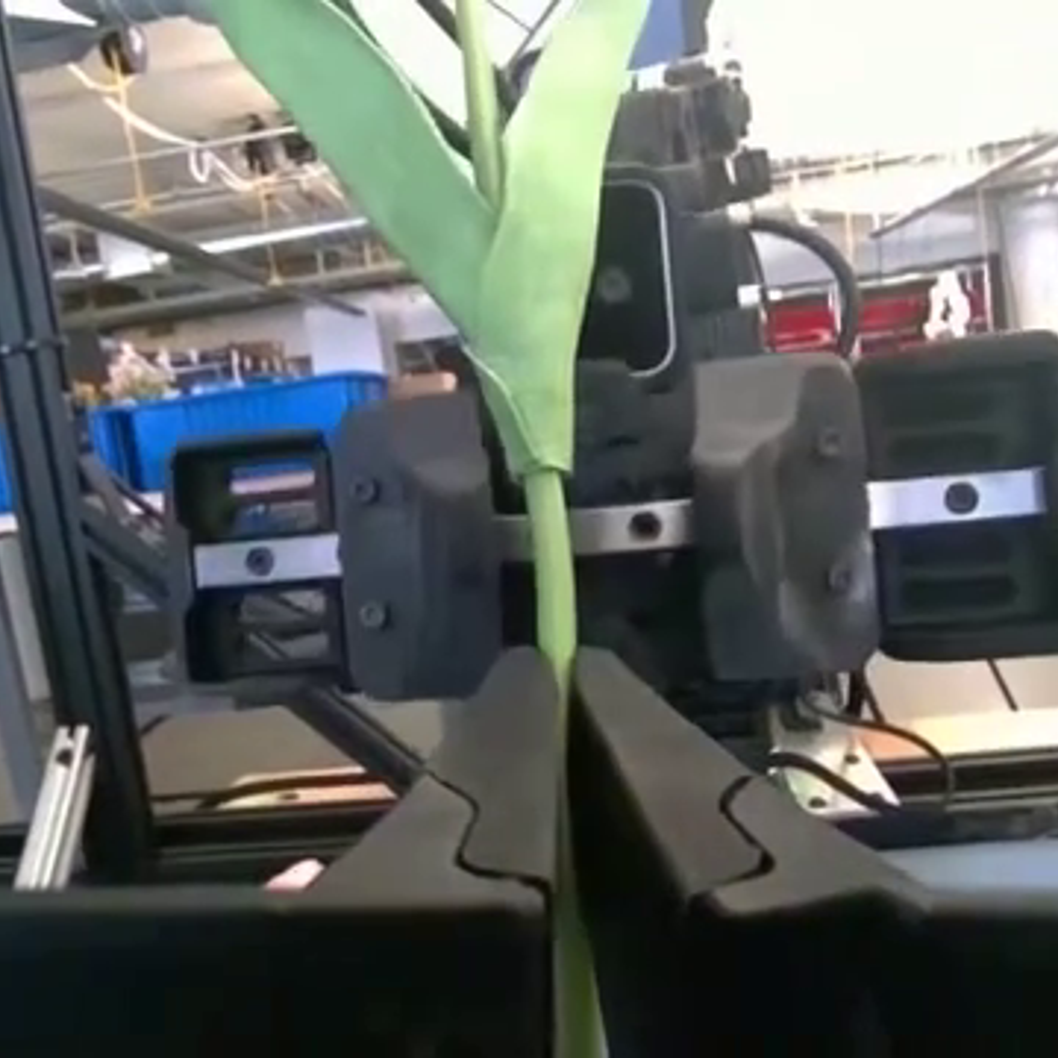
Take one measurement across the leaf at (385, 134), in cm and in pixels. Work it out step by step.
Actual span ≈ 1.2 cm
Endpoints: (335, 174), (423, 104)
Span in pixels = √((423 - 335)² + (174 - 104)²) = 112 px
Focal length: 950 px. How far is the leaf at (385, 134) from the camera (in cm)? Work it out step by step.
Distance from the camera = focal length × actual span / span in pixels = 950 × 1.2 / 112 = 10.2 cm
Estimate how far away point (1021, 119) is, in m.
4.36
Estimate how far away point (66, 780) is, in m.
0.53
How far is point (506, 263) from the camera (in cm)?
10.6
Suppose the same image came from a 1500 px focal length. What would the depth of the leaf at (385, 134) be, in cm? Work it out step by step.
Distance from the camera = focal length × actual span / span in pixels = 1500 × 1.2 / 112 = 16.1 cm
